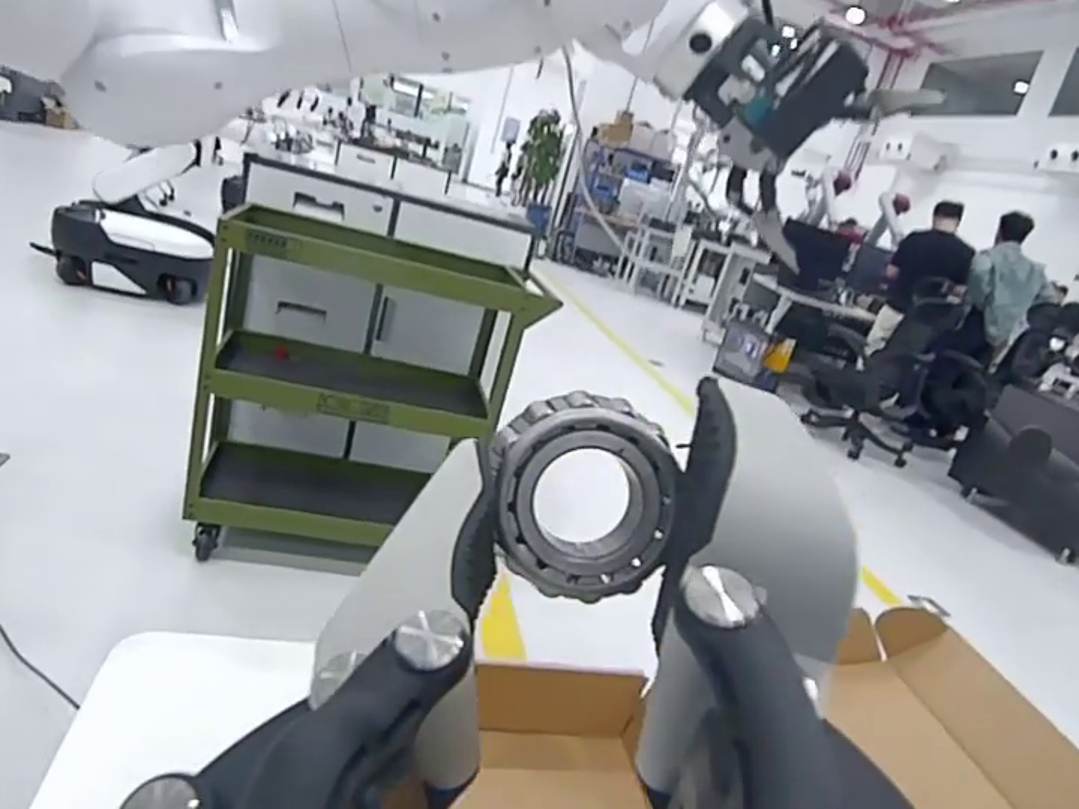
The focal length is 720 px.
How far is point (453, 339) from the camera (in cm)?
177.5
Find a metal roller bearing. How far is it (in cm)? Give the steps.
Location: (617, 569)
Opposite edges: (566, 596), (595, 396)
Apparent size = sqrt((595 - 566)^2 + (596 - 396)^2) = 202 px
Real size: about 3.6 cm
Distance = focal length * real size / apparent size = 720 * 3.6 / 202 = 12.8 cm
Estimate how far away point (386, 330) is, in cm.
175.0
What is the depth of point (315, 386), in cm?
150.1
